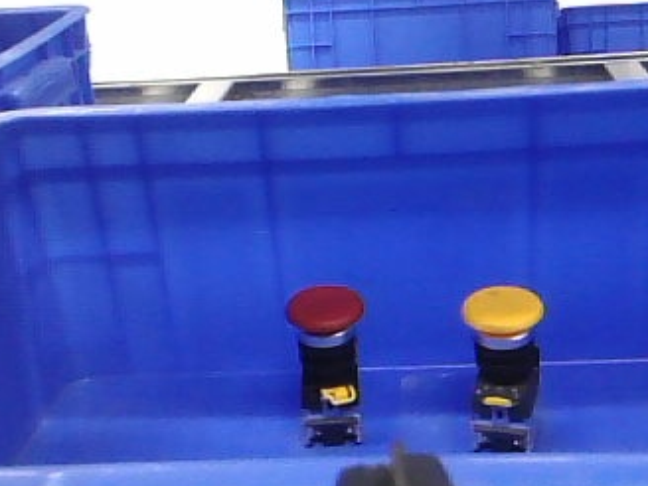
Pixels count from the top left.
Q1. What's the distance from my viewpoint to the yellow button at <502, 309>?
A1. roughly 45.4 cm

Q2. What's the depth of the red button at <324, 313> in this frame?
A2. roughly 47.2 cm

Q3. How far does the spot at <621, 364> lie from the point of view of this shot?
A3. roughly 53.7 cm

